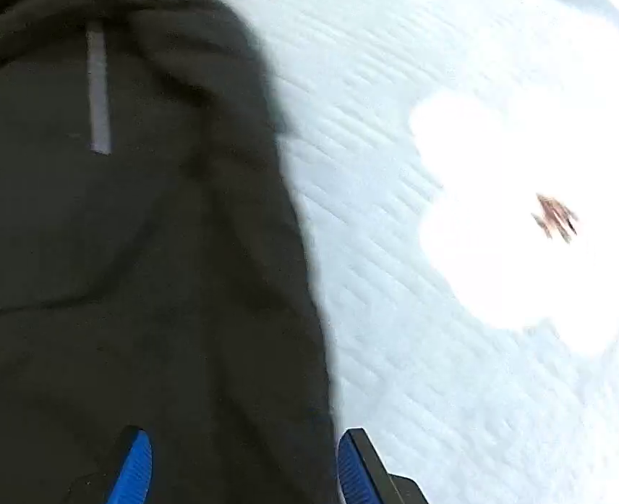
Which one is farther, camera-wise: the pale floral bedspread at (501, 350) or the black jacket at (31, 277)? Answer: pale floral bedspread
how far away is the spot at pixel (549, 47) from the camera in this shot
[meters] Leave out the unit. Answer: 0.221
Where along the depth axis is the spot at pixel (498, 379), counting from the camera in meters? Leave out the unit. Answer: 0.172
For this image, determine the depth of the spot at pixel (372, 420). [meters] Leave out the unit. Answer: 0.166
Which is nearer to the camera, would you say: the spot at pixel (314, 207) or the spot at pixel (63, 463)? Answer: spot at pixel (63, 463)
